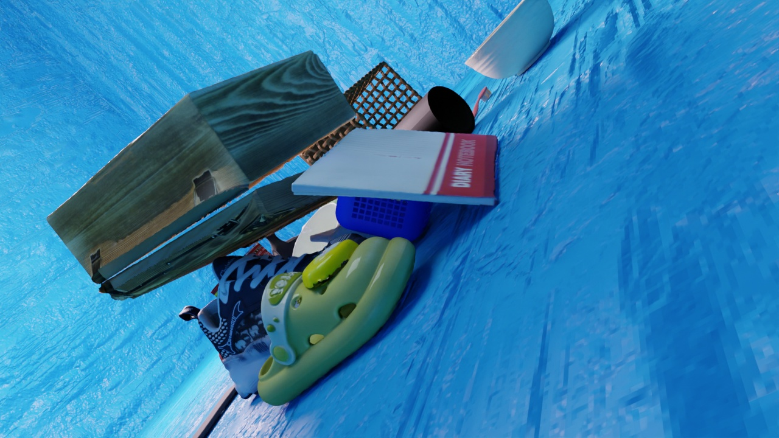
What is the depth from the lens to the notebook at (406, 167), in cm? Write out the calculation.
Opposite edges: (291, 185), (496, 197)
Physical size parallel to the image plane ≈ 18.3 cm
Size in pixels = √((496 - 291)² + (197 - 185)²) = 205 px
Focal length ≈ 560 px
Depth = focal length × physical size / size in pixels = 560 × 18.3 / 205 = 50.0 cm
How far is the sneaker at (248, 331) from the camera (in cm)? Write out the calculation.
Opposite edges: (316, 251), (248, 398)
Physical size parallel to the image plane ≈ 16.5 cm
Size in pixels = √((316 - 248)² + (398 - 251)²) = 162 px
Depth = focal length × physical size / size in pixels = 560 × 16.5 / 162 = 57.0 cm
